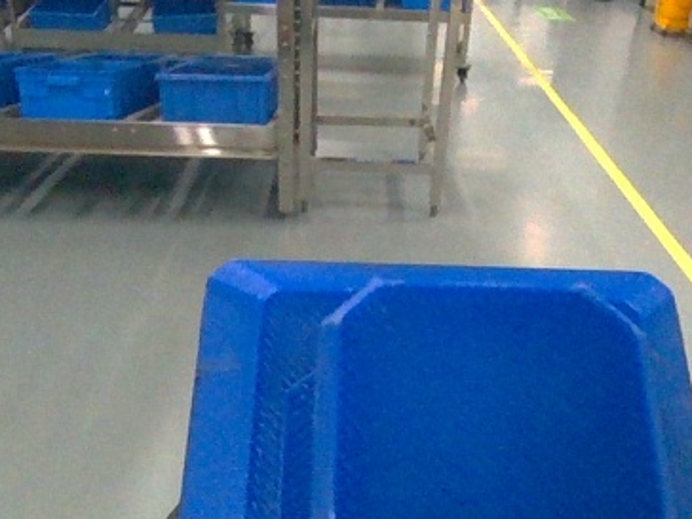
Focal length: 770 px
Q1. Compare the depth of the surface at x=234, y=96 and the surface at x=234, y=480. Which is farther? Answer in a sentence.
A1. As for the surface at x=234, y=96 and the surface at x=234, y=480, the farther away is the surface at x=234, y=96.

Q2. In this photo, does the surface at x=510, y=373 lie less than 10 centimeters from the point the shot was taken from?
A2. Yes.

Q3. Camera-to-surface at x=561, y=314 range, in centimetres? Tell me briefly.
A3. The surface at x=561, y=314 is at a depth of 6.8 centimeters.

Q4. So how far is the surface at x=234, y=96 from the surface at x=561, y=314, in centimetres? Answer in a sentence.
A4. Taking depth into account, the surface at x=234, y=96 and the surface at x=561, y=314 are 247.7 centimeters apart.

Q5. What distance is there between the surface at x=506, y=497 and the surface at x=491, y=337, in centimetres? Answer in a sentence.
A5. The surface at x=491, y=337 lies at a distance from the surface at x=506, y=497 of about 1.4 centimeters.

